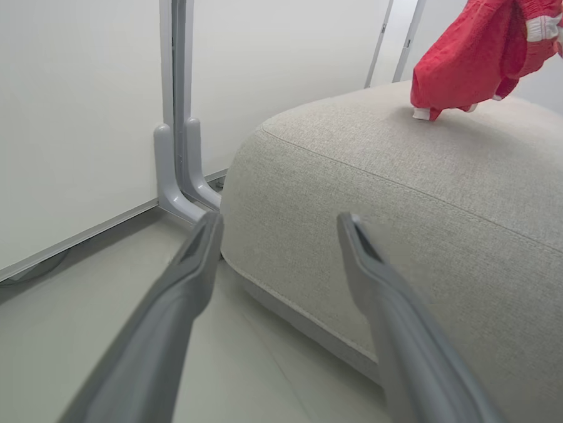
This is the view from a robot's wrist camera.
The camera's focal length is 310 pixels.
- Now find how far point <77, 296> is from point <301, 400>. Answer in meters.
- Around 0.414m, point to point.
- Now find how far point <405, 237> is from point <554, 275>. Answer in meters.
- Around 0.127m, point to point.
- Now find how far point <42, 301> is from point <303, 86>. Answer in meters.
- Around 0.873m, point to point.
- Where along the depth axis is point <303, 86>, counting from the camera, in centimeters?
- Point <303, 86> sits about 98.5cm away.
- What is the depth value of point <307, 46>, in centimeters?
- Depth: 89.6cm.
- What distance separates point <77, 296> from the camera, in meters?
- Maybe 0.540m.
